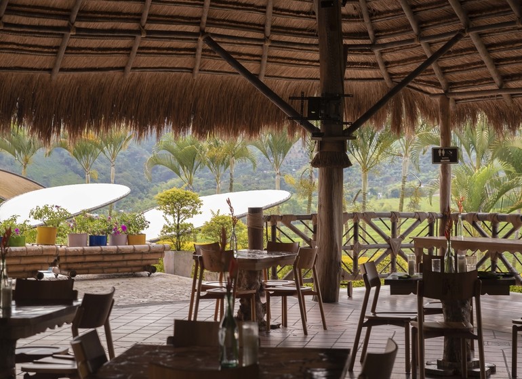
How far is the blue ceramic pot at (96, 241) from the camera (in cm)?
1037.5
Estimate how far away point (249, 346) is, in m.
2.371
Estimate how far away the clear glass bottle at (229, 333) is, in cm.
231.1
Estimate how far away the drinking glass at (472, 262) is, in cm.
475.0
